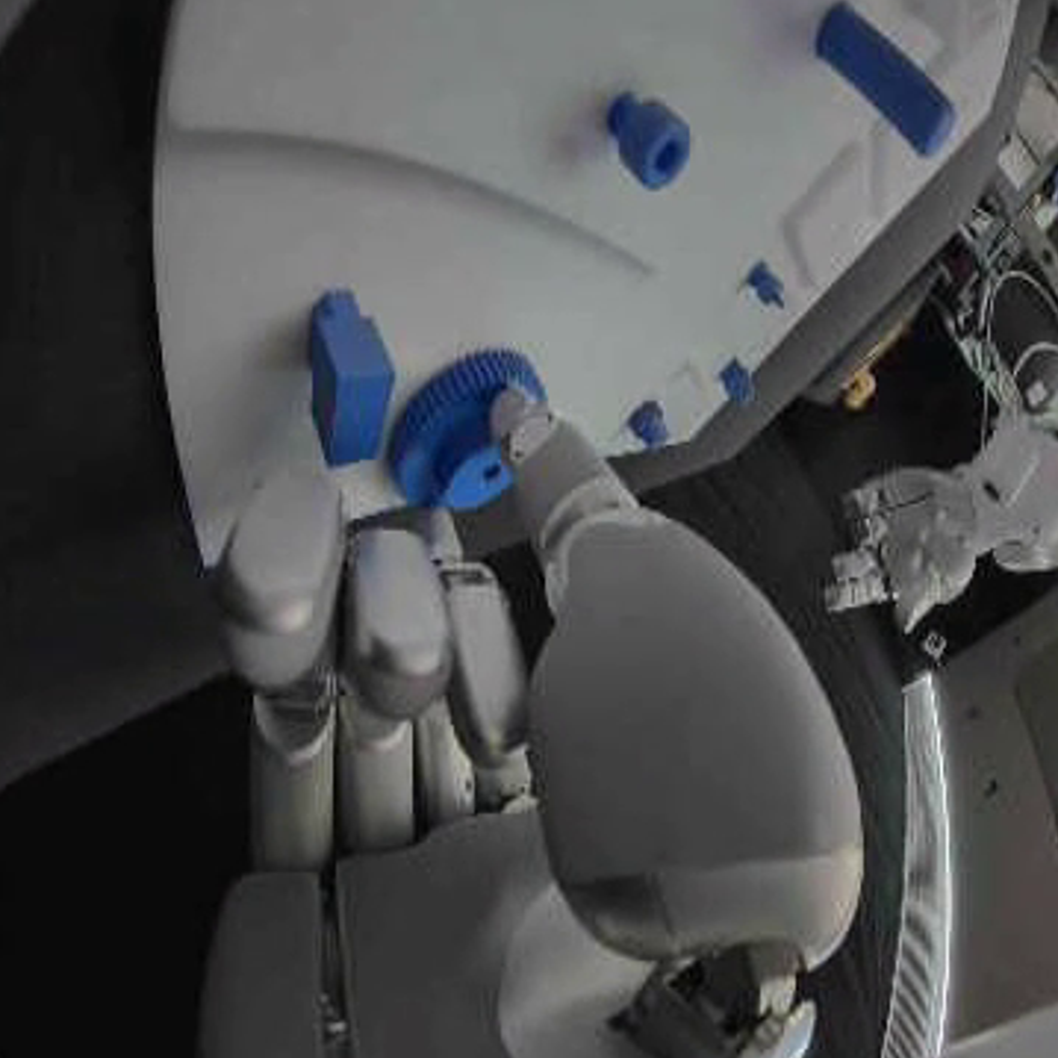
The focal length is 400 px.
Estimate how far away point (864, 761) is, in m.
1.293
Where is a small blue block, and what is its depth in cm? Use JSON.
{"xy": [346, 369], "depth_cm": 6.6}
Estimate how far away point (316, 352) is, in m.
0.072
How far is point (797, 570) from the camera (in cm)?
155.7
